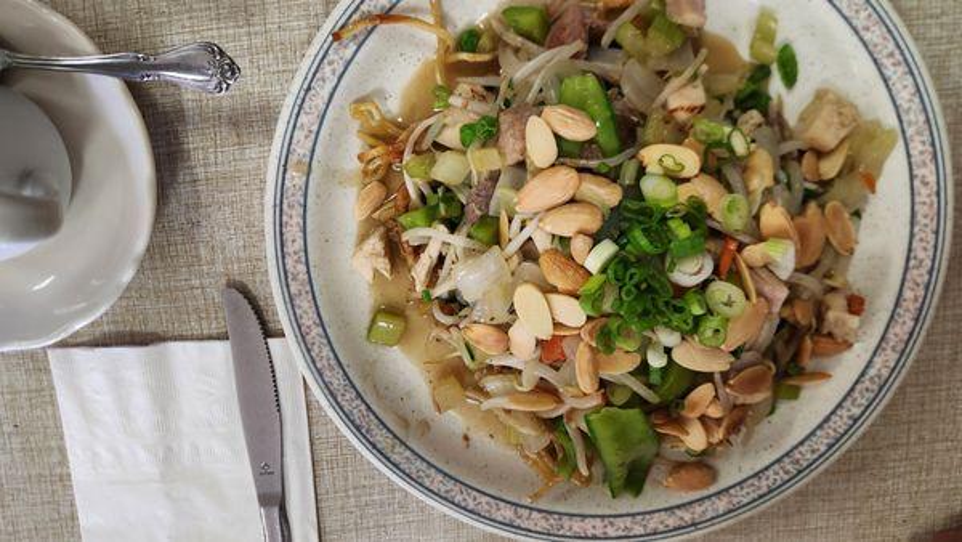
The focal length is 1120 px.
[request] For a two-finger grasp, how wide is the whole almond near (x=573, y=220) (centimeters)? Tell me briefly.
[reply] Looks like 1.1 cm.
[request] width of the chicken piece near (x=826, y=121) (centimeters)? Tell me briefly.
[reply] Somewhere near 1.9 cm.
[request] To pick up the green bell pepper piece near (x=622, y=448), how wide is it across (centimeters)? Answer in a sentence.
[reply] My estimate is 2.3 cm.
